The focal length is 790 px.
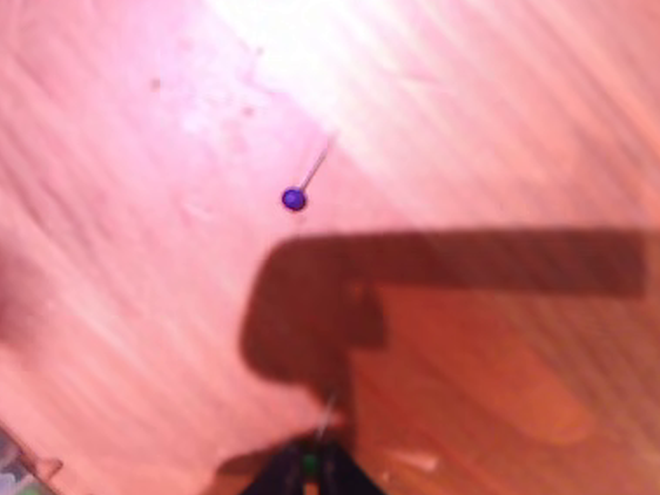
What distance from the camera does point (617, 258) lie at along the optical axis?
0.402ft

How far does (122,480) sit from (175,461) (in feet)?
0.033

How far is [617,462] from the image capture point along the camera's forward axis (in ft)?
0.412

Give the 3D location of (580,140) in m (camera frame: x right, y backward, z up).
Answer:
(0.037, -0.121, 0.016)

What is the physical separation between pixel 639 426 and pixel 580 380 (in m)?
0.012

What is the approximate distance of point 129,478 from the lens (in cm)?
13.2

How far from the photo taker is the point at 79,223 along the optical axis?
12.8 centimetres

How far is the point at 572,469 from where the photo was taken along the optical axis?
0.414 feet

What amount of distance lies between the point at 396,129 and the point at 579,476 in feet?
0.203

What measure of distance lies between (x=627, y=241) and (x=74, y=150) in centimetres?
8.8

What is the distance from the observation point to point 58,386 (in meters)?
0.131

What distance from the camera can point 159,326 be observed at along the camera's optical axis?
0.129 m

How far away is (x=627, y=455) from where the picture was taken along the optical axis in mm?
125

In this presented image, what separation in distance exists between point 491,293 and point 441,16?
0.042m

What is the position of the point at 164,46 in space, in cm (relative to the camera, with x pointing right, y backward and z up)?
(-2.6, -12.4, 3.1)

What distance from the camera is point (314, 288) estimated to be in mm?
126

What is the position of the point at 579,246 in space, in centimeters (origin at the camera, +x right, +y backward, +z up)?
(3.8, -12.3, 0.0)

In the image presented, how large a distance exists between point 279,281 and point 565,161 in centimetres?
4.7
